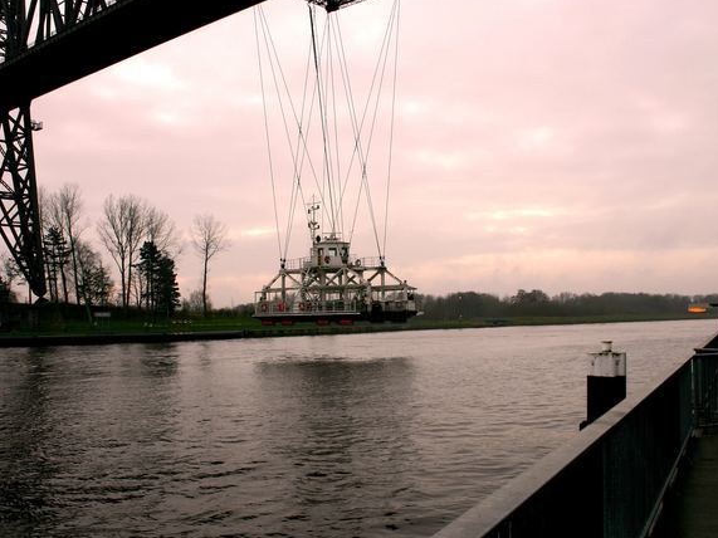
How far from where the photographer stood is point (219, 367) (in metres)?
39.7

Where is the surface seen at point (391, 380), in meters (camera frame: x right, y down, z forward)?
(1.38, 4.75, 32.76)

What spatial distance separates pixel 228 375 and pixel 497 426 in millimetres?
19208

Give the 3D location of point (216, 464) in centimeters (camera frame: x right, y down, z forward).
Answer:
(-262, 360, 1396)

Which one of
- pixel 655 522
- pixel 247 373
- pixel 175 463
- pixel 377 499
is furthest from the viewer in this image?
pixel 247 373

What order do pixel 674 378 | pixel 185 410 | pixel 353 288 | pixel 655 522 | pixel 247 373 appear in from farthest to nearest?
pixel 353 288
pixel 247 373
pixel 185 410
pixel 674 378
pixel 655 522

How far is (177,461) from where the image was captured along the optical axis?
1425cm

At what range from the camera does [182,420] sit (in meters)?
20.0

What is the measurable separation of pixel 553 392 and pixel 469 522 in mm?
24697

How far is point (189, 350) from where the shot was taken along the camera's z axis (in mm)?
57898

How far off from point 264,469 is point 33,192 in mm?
47945

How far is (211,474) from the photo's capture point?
13052 mm

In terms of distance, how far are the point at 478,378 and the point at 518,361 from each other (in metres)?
13.5

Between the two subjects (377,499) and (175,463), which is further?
(175,463)

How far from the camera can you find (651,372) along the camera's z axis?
109 ft

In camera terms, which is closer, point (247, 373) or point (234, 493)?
point (234, 493)

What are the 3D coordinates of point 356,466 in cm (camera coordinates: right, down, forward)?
(-5, 351, 1358)

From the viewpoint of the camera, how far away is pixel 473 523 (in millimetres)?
2699

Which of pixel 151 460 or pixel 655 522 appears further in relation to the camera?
pixel 151 460

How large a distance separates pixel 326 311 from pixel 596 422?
127 feet

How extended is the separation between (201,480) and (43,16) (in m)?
46.1

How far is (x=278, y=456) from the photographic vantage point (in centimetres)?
1471

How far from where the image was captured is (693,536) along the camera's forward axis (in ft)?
21.5
